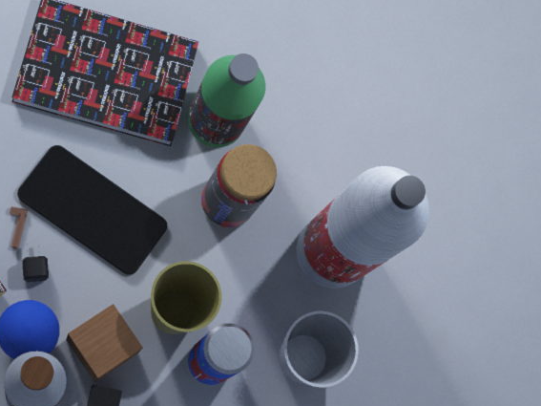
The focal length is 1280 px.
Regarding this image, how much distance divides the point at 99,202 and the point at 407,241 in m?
0.382

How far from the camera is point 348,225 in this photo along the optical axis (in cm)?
128.0

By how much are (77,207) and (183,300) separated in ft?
0.520

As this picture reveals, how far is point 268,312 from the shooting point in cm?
148.0

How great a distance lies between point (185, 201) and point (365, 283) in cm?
23.3

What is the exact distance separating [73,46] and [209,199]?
241 mm

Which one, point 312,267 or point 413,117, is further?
point 413,117

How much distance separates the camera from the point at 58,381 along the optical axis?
126.0cm

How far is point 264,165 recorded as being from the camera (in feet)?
4.473

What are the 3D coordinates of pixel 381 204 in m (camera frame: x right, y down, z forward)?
(0.107, 0.002, 1.241)

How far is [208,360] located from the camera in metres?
1.322

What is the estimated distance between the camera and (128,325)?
4.745 feet

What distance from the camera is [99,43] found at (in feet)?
4.900

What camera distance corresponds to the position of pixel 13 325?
136.0 centimetres

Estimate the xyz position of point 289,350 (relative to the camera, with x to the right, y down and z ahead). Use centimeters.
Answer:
(2.2, 16.8, 147.1)
